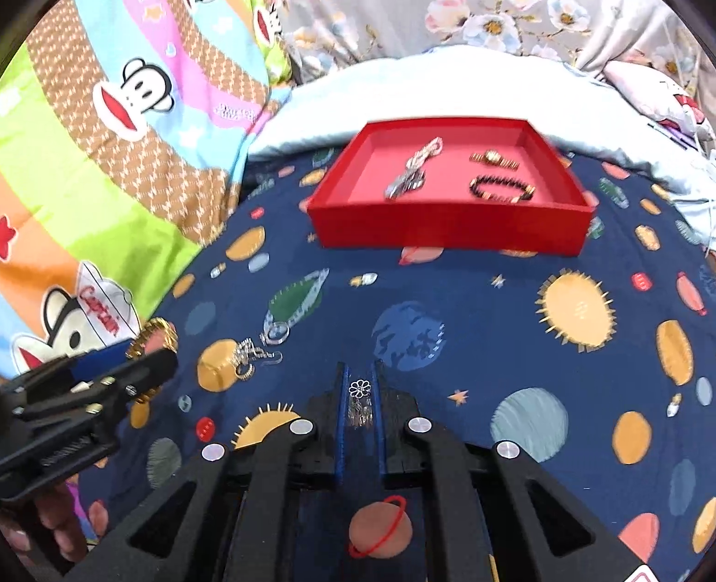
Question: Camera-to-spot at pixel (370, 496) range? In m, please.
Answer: around 0.129 m

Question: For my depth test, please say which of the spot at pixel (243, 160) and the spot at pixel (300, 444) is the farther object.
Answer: the spot at pixel (243, 160)

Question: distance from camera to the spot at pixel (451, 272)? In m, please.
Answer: around 0.215 m

